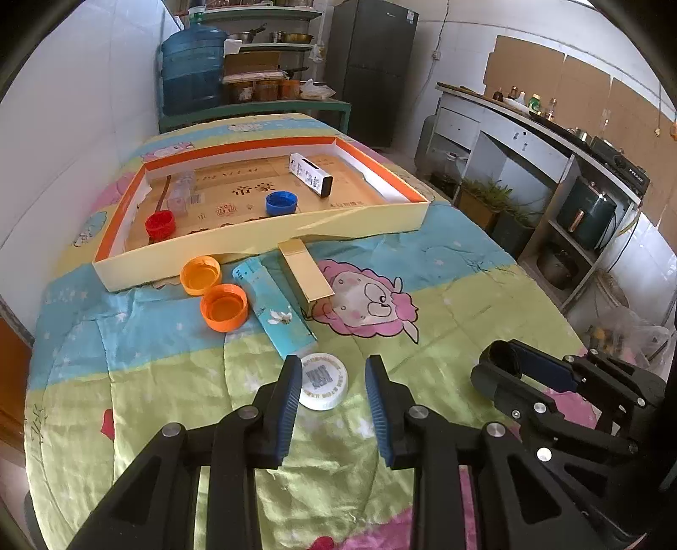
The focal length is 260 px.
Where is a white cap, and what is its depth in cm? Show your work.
Location: (323, 381)
Endpoints: (322, 411), (325, 352)
Apparent span = √((325 - 322)² + (411 - 352)²) = 59 px
Physical span ≈ 3.1 cm
Depth = focal length × physical span / apparent span = 260 × 3.1 / 59 = 13.7 cm
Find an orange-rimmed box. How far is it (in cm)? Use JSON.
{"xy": [271, 243], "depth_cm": 19.1}
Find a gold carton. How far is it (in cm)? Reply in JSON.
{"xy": [305, 275], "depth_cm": 16.7}
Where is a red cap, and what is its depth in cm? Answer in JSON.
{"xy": [160, 224], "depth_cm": 20.0}
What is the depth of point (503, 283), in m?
0.22
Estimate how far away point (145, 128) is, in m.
0.51
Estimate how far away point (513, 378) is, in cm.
10.8
